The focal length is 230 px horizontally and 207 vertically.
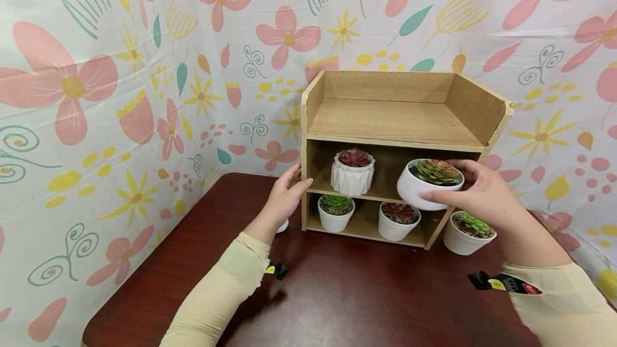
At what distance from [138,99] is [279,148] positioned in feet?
1.41

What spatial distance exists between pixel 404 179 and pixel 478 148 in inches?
5.10

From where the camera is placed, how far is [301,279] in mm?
516

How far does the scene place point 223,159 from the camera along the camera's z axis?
32.65 inches

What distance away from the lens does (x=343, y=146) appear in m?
0.66

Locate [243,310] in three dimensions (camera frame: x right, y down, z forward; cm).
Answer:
(-11.5, 30.7, 46.2)

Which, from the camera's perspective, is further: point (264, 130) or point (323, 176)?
point (264, 130)

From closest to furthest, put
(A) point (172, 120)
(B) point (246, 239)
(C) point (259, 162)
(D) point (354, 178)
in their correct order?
(B) point (246, 239), (D) point (354, 178), (A) point (172, 120), (C) point (259, 162)

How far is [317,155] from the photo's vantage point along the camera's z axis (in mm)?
627

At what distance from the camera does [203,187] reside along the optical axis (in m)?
0.78

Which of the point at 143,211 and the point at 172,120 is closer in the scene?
the point at 143,211

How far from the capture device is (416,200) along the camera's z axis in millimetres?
391

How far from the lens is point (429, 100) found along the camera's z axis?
0.57 meters

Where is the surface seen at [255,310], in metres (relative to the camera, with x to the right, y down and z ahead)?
(-0.090, 0.305, 0.460)

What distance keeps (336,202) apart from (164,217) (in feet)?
1.41

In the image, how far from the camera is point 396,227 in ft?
1.78

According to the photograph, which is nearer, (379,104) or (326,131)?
(326,131)

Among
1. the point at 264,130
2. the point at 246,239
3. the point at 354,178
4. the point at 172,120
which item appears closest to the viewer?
the point at 246,239

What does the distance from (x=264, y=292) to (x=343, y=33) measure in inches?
26.21

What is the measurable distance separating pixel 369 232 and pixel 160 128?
57.0 cm

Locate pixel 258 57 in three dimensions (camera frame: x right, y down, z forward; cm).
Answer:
(-10.4, -32.6, 57.8)

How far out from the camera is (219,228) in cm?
63.4

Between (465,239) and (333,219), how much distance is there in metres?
0.30
